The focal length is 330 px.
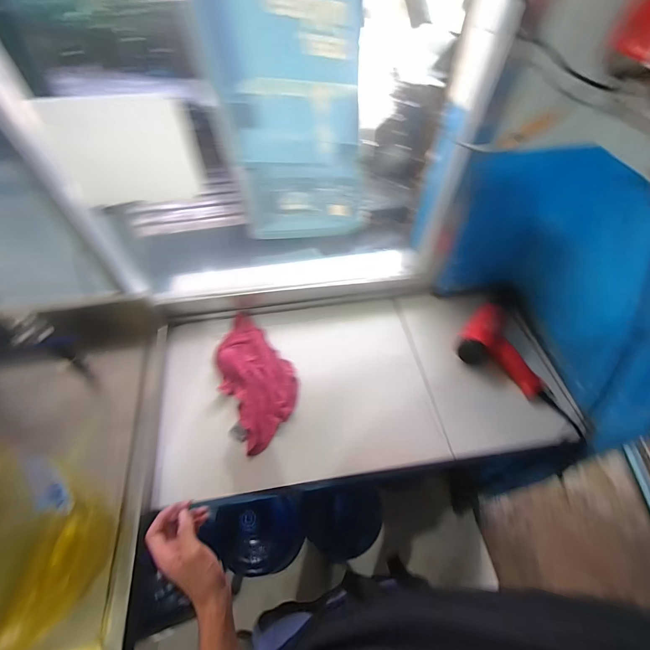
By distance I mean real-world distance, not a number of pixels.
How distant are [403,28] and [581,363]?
2.031 metres

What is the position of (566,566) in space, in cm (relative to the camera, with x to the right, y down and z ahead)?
(89.6, 89.7, 123.2)

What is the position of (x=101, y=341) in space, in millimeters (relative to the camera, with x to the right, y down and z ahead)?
(-495, 38, 736)

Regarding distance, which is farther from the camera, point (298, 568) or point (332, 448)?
point (298, 568)

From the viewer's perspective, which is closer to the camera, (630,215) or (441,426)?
(630,215)

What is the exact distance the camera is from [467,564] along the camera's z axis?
117.4 centimetres

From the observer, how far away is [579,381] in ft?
2.301

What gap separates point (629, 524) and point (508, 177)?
1519mm

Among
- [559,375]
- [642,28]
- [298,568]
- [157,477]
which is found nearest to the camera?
[642,28]

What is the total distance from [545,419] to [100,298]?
963mm

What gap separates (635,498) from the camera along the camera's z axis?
1.345 meters

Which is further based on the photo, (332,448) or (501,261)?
(501,261)

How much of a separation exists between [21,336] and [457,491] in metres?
1.437

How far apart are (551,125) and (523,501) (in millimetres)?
1379

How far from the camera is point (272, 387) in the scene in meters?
0.723

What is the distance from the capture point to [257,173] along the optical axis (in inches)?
23.34

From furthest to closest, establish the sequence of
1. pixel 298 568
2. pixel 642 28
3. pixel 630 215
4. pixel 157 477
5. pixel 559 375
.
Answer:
1. pixel 298 568
2. pixel 559 375
3. pixel 157 477
4. pixel 630 215
5. pixel 642 28

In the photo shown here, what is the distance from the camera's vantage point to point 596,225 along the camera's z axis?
0.589m

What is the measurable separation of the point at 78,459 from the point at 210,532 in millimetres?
547

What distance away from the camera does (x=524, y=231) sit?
28.32 inches

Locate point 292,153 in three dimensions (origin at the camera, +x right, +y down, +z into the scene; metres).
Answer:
(-0.055, -0.290, 0.561)

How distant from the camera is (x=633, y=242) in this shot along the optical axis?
530 millimetres

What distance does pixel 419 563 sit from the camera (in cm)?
118.2
